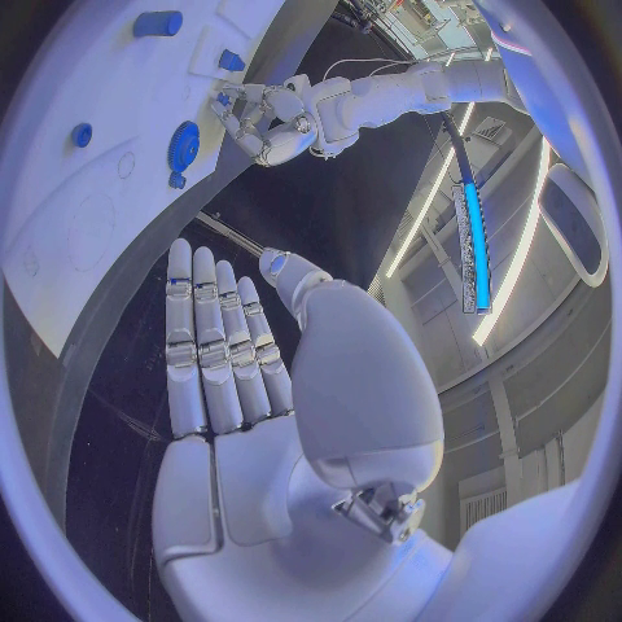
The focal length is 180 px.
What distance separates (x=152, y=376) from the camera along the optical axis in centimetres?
51.3

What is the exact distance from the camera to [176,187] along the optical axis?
18.9 cm

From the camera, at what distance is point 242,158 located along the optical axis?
47.5 cm

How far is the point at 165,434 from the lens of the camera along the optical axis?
1.605 ft

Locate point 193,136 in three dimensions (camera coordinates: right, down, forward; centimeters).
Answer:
(-15.1, -18.9, 16.5)

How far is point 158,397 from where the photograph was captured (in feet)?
1.67

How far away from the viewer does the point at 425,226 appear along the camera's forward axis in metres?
2.21

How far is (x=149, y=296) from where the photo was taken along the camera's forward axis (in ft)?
1.86

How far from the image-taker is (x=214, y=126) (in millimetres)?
214

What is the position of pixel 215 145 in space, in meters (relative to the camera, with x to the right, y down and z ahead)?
(-0.174, -0.258, 0.260)

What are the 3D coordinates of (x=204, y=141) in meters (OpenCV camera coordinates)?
(-0.170, -0.227, 0.214)

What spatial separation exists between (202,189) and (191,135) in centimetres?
17.2

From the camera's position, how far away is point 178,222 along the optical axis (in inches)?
10.63
